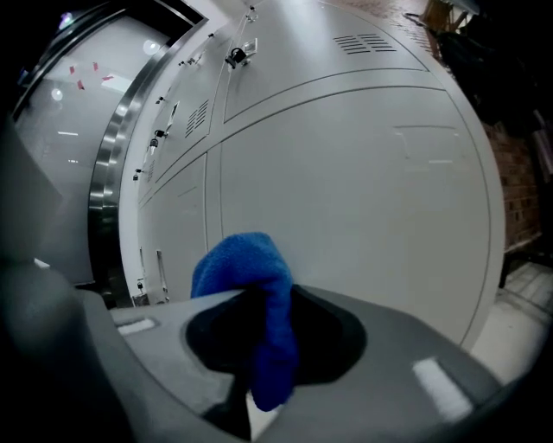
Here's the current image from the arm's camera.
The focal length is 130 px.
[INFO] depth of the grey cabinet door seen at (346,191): 87 millimetres
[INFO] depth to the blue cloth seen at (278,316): 91 millimetres
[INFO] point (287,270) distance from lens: 98 millimetres
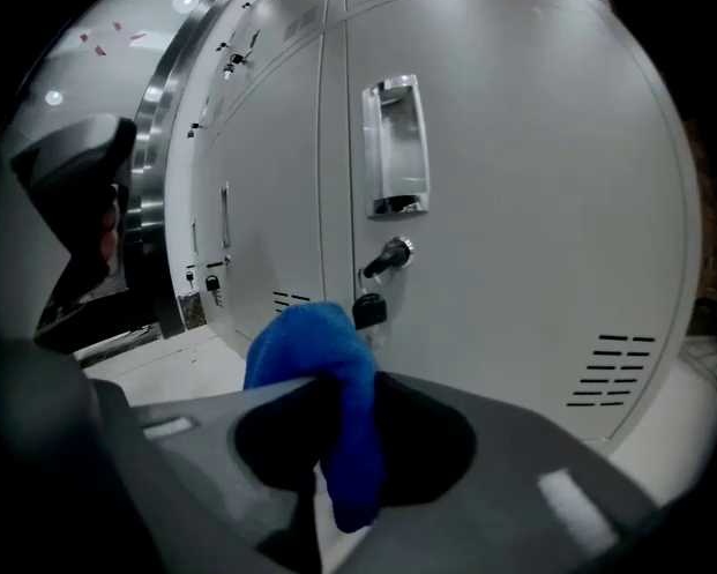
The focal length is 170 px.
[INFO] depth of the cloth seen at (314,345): 86 millimetres
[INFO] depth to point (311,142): 125 millimetres
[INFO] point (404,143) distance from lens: 91 millimetres
